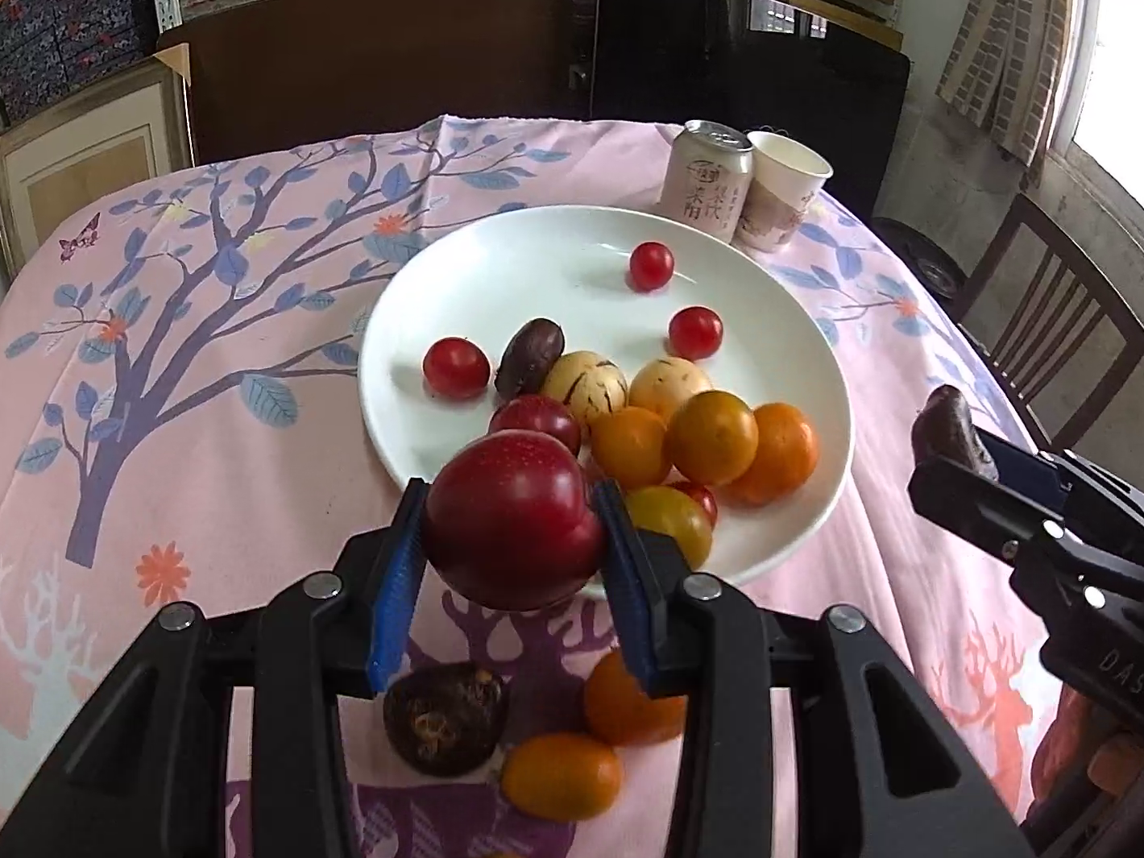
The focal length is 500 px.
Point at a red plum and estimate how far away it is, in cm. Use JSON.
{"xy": [513, 520], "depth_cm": 9.2}
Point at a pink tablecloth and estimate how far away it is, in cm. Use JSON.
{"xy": [211, 469], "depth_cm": 21.3}
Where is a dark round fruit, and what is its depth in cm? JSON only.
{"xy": [445, 719], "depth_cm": 13.6}
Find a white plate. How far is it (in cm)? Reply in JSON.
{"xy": [518, 259], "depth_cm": 30.9}
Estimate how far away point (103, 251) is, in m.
0.336
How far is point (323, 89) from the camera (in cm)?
85.8
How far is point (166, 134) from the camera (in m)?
0.761
